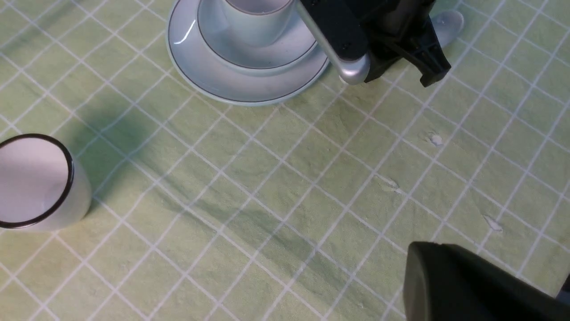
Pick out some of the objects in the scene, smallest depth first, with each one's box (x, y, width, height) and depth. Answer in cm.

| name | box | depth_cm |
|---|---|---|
| white cup | [0, 134, 92, 97] | 36.3 |
| white cup | [220, 0, 76, 47] | 37.3 |
| white plate | [166, 0, 162, 106] | 42.6 |
| white plate | [196, 0, 121, 74] | 44.0 |

